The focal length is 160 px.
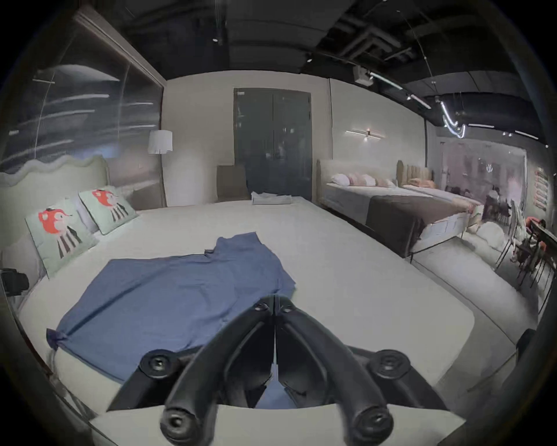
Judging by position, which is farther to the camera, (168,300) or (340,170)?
(340,170)

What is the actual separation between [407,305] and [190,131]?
10.860 ft

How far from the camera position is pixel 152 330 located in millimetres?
220

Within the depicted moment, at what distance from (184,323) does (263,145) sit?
2.93 metres

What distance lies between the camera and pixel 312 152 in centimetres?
292.1

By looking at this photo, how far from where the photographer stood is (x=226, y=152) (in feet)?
8.56

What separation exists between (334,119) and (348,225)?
2966 mm

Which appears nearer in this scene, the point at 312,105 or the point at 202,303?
the point at 202,303

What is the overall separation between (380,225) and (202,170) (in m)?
2.80

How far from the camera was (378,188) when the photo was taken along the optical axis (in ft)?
7.74

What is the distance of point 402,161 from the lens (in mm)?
3312

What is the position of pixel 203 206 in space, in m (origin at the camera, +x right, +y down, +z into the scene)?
(-0.593, -0.135, 1.218)

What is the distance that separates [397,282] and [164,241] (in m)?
0.86

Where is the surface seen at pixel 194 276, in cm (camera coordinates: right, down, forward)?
(-23.0, 14.3, 39.9)

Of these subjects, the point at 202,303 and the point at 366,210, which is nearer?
the point at 202,303

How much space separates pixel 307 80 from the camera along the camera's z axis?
2395 millimetres

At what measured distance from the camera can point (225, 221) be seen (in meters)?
0.84

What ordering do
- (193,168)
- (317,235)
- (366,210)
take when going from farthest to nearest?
(193,168), (366,210), (317,235)

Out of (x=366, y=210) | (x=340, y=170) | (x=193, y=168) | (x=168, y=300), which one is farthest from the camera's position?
(x=340, y=170)

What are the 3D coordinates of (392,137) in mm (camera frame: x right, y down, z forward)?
(2791, -2126, 3068)

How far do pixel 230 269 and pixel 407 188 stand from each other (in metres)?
4.22

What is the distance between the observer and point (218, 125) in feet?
7.94

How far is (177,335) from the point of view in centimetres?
22.6
